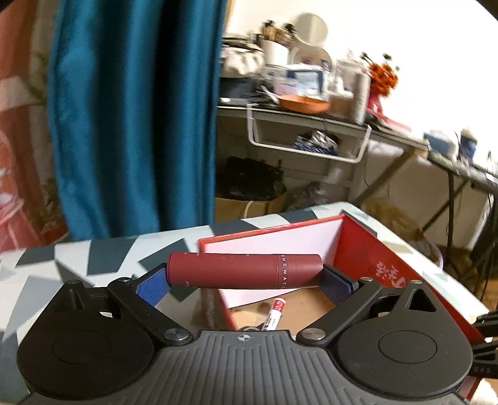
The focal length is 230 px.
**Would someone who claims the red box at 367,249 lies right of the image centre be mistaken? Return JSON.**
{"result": "no"}

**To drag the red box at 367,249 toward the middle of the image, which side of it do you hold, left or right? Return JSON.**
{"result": "left"}

